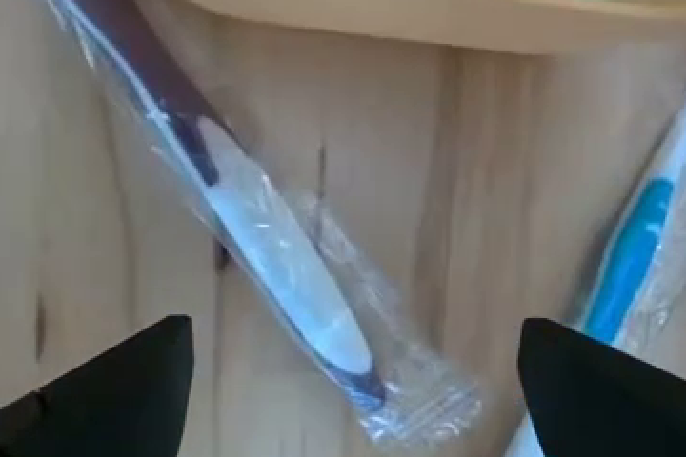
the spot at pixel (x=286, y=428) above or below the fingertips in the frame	below
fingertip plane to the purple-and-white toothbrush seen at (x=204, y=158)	2.3 cm
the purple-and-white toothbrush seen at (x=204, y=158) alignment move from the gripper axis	left 2.9 cm, up 2.8 cm
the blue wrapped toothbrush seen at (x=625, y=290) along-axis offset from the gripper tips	3.1 cm
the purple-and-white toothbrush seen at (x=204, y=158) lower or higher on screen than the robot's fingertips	higher
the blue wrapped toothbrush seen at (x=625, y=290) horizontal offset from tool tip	right 6.4 cm
